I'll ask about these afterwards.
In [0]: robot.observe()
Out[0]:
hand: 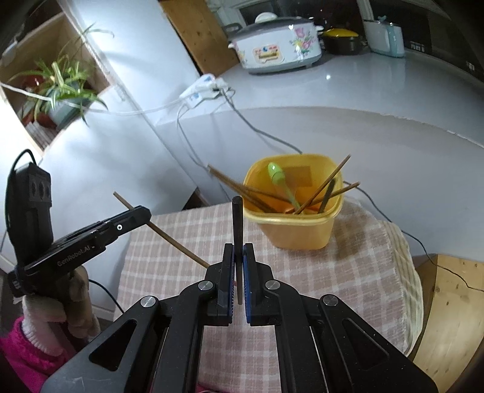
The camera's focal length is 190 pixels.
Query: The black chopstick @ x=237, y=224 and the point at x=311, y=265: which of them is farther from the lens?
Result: My answer is the point at x=311, y=265.
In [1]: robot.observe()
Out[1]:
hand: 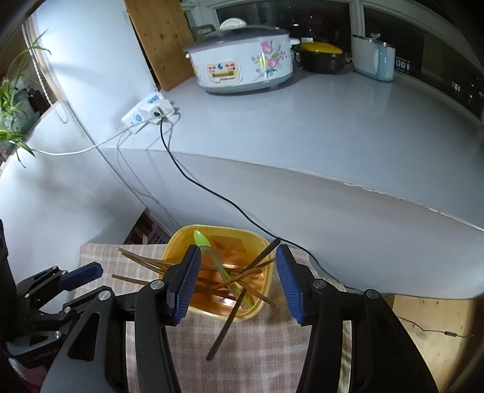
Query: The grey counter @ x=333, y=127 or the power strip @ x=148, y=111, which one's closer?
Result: Closer: the grey counter
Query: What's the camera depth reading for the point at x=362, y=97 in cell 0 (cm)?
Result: The camera is 23.4 cm from the point at x=362, y=97 in cell 0.
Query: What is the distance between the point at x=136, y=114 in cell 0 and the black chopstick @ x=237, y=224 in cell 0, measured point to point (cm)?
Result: Looks like 55.1 cm.
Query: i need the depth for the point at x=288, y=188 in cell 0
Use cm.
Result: 30.9 cm from the camera.
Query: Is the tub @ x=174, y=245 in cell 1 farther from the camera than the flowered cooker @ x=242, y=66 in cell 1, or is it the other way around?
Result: The flowered cooker lies farther out.
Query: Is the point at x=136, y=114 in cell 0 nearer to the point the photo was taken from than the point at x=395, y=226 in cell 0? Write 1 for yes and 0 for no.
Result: 0
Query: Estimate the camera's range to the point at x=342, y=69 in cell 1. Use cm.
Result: It's roughly 41.3 cm from the lens.
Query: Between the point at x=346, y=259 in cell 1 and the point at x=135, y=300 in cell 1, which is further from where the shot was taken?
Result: That's the point at x=346, y=259 in cell 1.
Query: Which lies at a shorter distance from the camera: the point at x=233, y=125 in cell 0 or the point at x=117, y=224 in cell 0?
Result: The closer one is the point at x=117, y=224 in cell 0.
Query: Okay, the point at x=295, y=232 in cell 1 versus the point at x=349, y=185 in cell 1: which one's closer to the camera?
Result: I'd say the point at x=349, y=185 in cell 1.
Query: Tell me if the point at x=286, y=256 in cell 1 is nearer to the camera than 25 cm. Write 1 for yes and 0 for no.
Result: 1
